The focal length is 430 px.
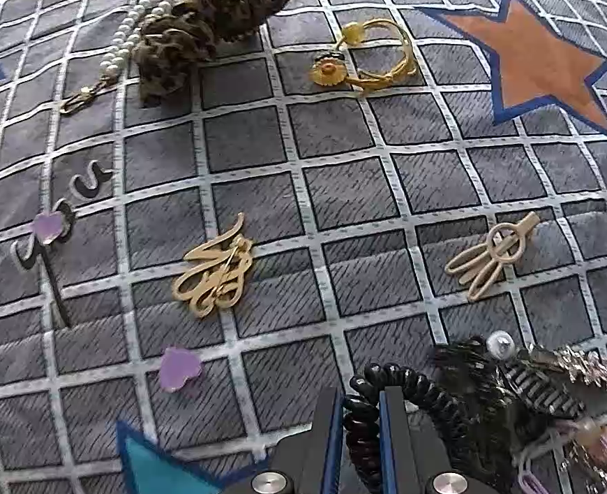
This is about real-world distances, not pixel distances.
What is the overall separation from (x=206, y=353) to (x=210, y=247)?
0.152 feet

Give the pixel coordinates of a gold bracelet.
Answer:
(371, 55)

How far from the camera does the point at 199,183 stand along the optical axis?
198 millimetres

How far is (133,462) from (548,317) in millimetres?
200

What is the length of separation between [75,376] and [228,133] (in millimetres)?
135

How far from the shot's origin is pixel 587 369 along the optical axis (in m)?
0.165

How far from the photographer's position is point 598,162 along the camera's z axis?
0.214 meters

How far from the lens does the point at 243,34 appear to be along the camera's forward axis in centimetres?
22.2

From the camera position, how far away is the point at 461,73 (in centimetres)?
23.1

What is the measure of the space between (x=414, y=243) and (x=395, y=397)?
9.7cm

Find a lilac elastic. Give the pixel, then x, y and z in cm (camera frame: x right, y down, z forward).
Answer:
(539, 486), at (10.4, 10.7, 15.0)

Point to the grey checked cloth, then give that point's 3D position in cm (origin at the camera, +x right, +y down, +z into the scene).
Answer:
(358, 189), at (2.5, -2.7, 19.9)

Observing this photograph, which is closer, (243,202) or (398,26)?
(243,202)

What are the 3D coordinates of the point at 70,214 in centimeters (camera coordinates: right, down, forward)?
(-11.7, -1.9, 19.3)

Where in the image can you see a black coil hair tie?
(414, 395)

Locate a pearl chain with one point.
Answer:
(118, 52)

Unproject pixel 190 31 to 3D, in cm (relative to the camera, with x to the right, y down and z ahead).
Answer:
(-5.6, -10.2, 18.3)

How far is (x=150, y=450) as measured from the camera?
0.156 m

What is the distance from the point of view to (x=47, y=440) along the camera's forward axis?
0.155m

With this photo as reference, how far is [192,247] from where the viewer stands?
188 millimetres

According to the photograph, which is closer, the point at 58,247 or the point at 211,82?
the point at 58,247

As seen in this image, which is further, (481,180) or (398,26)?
(398,26)
